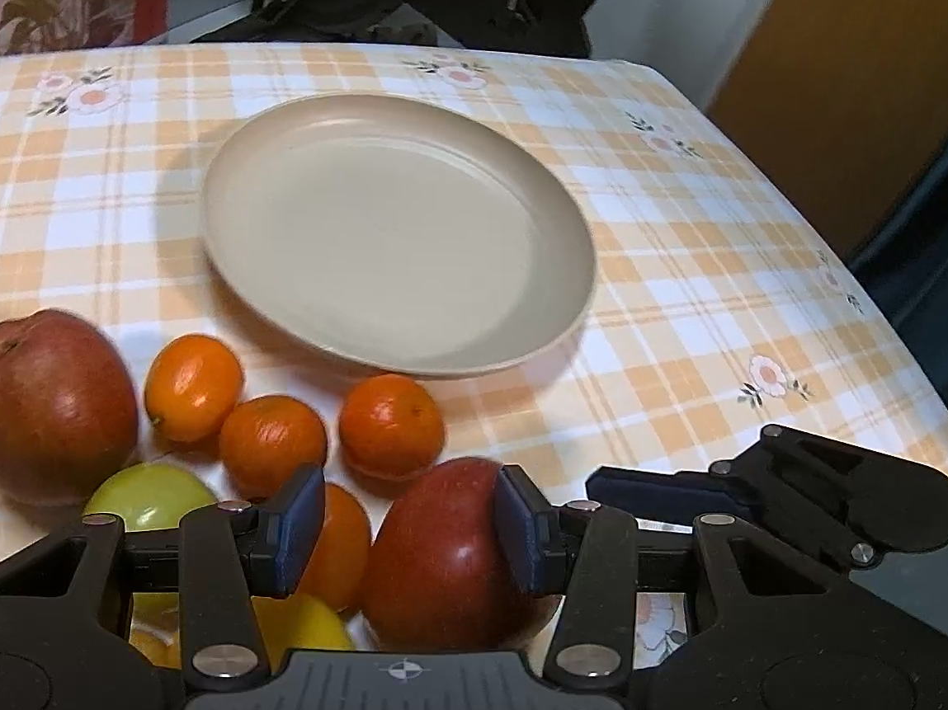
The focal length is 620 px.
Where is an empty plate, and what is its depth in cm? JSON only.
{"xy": [399, 233], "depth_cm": 30.9}
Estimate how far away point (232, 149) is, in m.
0.291
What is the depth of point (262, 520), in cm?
10.6
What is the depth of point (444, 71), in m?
0.446
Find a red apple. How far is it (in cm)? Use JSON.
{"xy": [449, 559], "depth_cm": 13.9}
